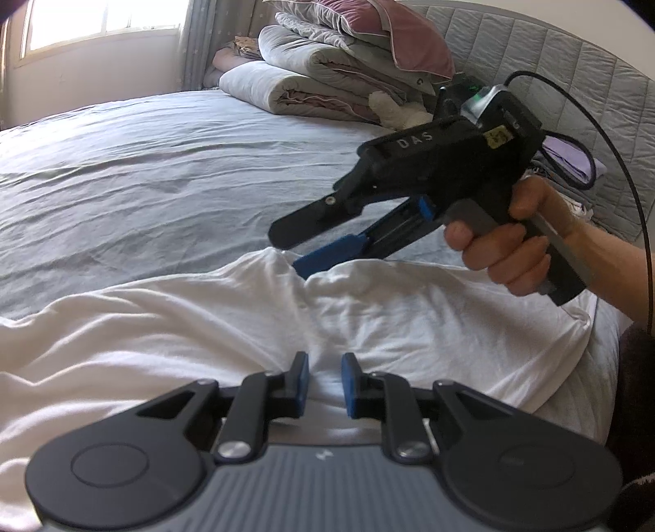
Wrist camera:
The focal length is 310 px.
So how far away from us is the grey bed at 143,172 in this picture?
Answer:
334 mm
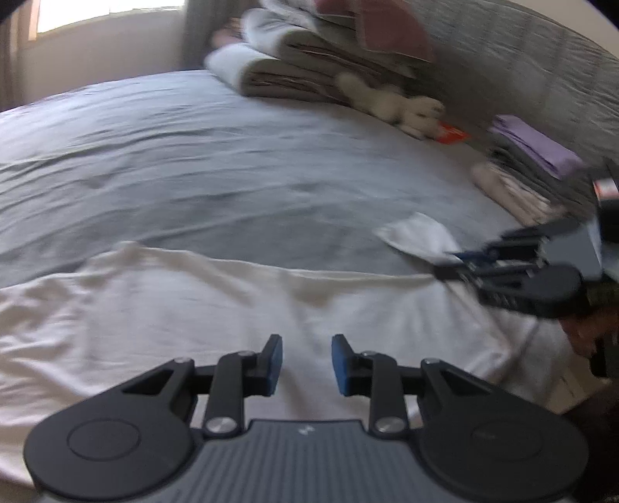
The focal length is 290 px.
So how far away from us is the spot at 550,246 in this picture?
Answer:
175 mm
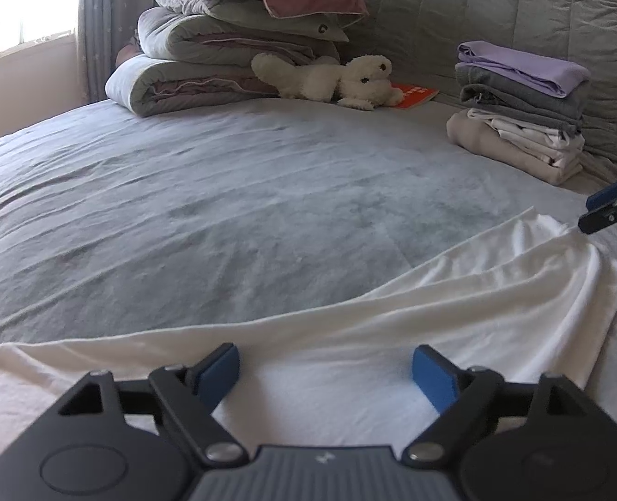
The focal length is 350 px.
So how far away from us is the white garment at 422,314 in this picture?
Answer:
169 mm
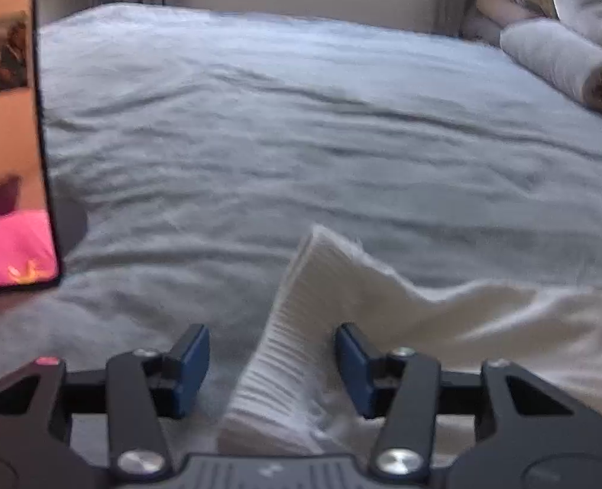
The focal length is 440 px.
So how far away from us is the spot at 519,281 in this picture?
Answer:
245 mm
